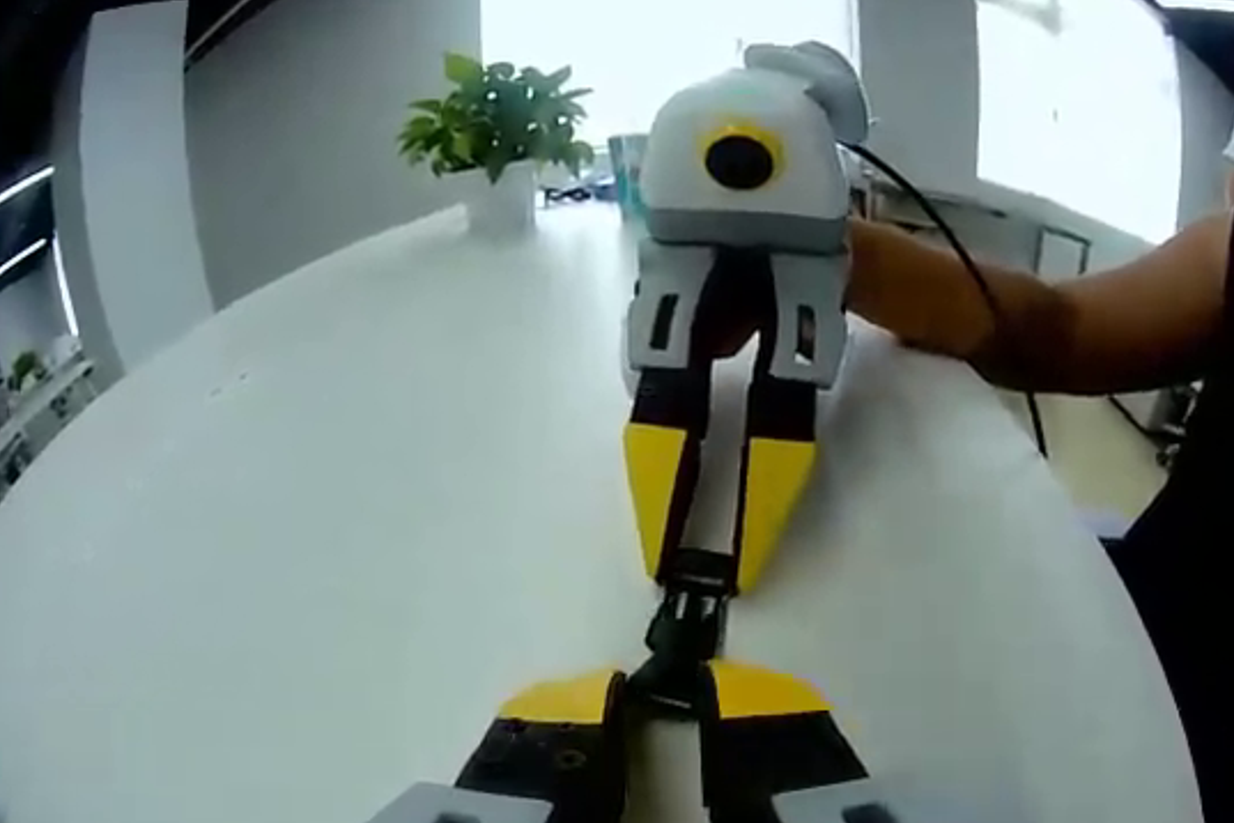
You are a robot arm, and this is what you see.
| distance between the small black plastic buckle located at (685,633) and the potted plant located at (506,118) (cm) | 86.2 |
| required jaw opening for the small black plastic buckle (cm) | 2.0 |
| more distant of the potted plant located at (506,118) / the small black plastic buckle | potted plant |
